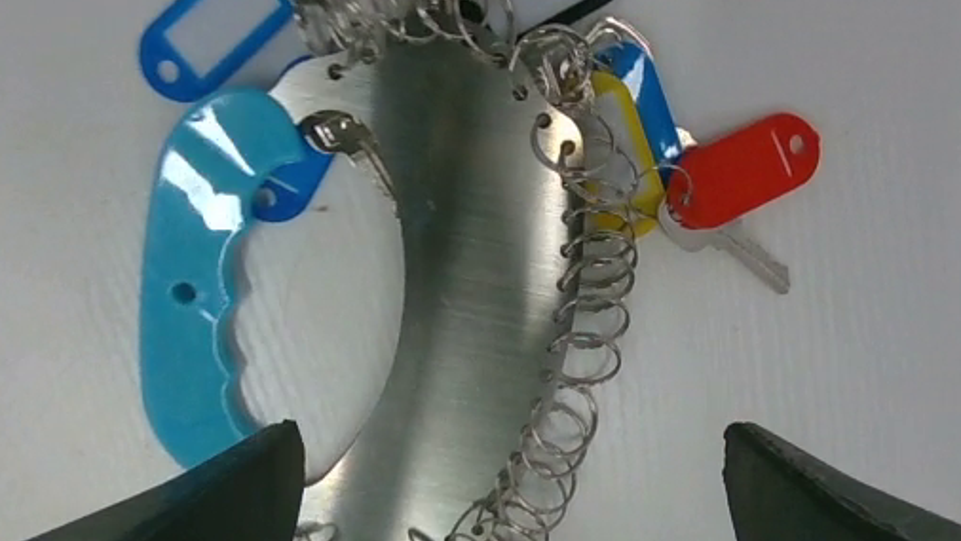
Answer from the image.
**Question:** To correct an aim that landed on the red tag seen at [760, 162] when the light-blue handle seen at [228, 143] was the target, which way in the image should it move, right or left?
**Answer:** Left

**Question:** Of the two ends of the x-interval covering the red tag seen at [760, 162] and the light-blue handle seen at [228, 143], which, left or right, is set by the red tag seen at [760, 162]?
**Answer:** Right

